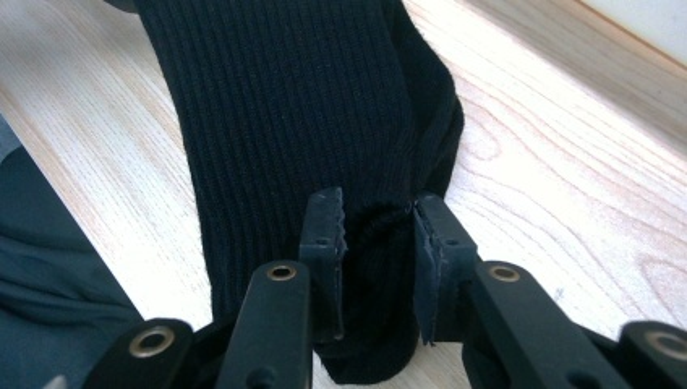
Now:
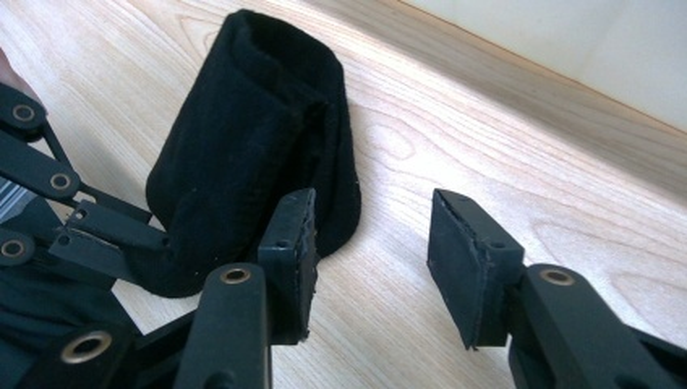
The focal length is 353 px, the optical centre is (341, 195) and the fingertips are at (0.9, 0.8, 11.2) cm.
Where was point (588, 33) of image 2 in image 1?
out of view
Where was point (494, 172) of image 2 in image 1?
[598, 190]
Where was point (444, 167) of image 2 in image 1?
[535, 176]
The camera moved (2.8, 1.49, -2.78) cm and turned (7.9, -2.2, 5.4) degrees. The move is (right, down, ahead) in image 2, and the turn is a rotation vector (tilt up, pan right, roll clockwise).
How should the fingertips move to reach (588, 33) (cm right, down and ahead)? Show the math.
Same point in image 1: out of view, so can't triangulate
Estimated depth ≈ 11.6 cm
Right of the camera = (x - centre x) · depth / focal length = (588 - 341) · 11.6 / 353 = 8.1 cm
Down from the camera = (y - centre y) · depth / focal length = (33 - 195) · 11.6 / 353 = -5.3 cm
Offset = (right, down, depth) - fingertips = (8.1, -5.3, 11.6) - (0.9, 0.8, 11.2) = (7.2, -6.1, 0.4) cm
Would the fingertips close on that exact spot? no
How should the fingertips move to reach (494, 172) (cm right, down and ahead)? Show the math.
Same point in image 1: (598, 190)
Lens distortion: small
Without the rotation = (598, 190) rotated by (-7.9, 2.2, -5.4) degrees = (621, 214)
Disparity in x = 621 - 494 = 127 px
Pixels from centre = 621 - 341 = 280 px
Depth = (focal length · move right - pixels from centre · move ahead) / disparity = (353 · 2.8 - 280 · (-2.78)) / 127 = (988.4 - (-778.4)) / 127 = 1766.8 / 127 = 13.9 cm
Right of the camera = (x - centre x) · depth / focal length = (494 - 341) · 13.9 / 353 = 6.0 cm
Down from the camera = (y - centre y) · depth / focal length = (172 - 195) · 13.9 / 353 = -0.9 cm
Offset = (right, down, depth) - fingertips = (6.0, -0.9, 13.9) - (0.9, 0.8, 11.2) = (5.1, -1.7, 2.7) cm
Would the fingertips close on that exact spot? no
